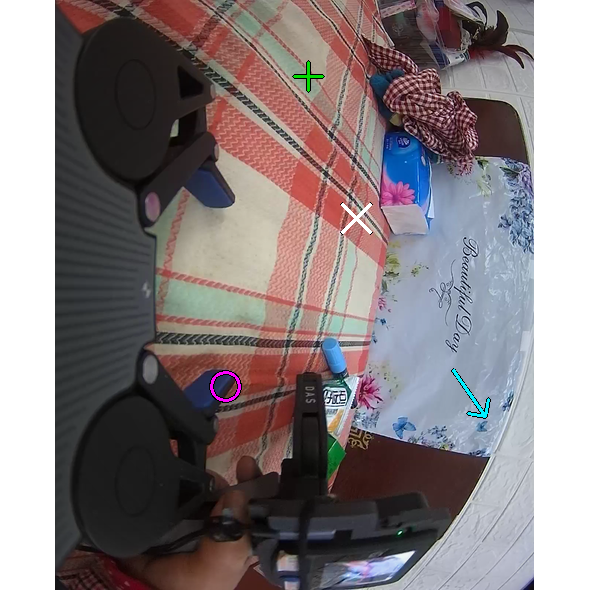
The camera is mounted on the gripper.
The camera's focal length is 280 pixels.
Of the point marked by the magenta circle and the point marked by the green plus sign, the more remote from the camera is the point marked by the green plus sign.
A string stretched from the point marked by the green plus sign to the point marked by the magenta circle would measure 24.3 cm.
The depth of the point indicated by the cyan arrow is 29.4 cm.
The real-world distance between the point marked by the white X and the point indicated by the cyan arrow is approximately 33.5 cm.
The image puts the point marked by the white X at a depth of 28.5 cm.
